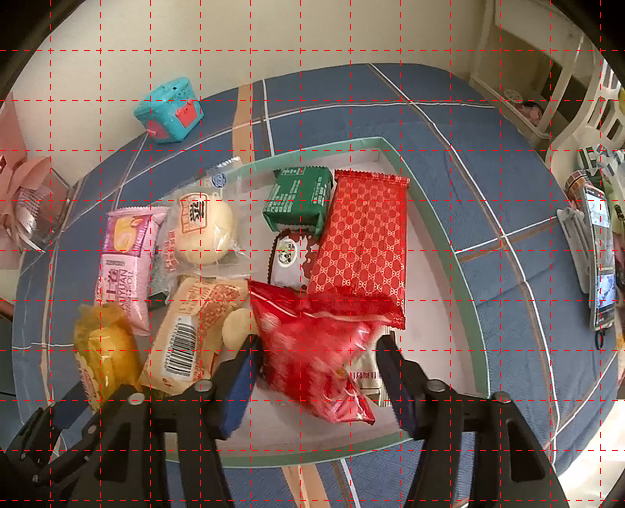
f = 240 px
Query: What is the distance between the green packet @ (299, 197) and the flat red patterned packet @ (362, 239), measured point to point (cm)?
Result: 5.3cm
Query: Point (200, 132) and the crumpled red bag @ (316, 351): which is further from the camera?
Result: point (200, 132)
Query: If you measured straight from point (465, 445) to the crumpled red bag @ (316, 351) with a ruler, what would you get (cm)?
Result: 15.1cm
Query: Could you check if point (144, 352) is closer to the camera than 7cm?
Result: no
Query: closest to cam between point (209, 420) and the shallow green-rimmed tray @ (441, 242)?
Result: point (209, 420)
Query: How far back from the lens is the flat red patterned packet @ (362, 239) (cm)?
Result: 15.0cm
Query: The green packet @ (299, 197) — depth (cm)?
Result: 16.2cm
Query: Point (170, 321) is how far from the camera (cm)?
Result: 13.2cm
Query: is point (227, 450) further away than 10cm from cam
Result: yes
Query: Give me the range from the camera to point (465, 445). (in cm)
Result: 12.3cm
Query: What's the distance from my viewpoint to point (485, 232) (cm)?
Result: 18.1cm
